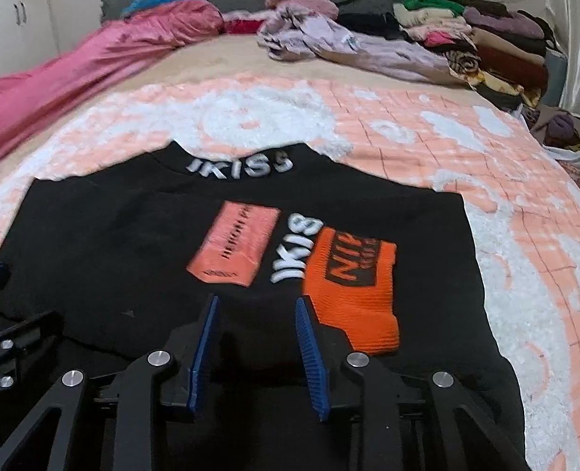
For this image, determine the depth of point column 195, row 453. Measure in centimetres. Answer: 9.9
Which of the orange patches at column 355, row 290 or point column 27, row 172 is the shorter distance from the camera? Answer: orange patches at column 355, row 290
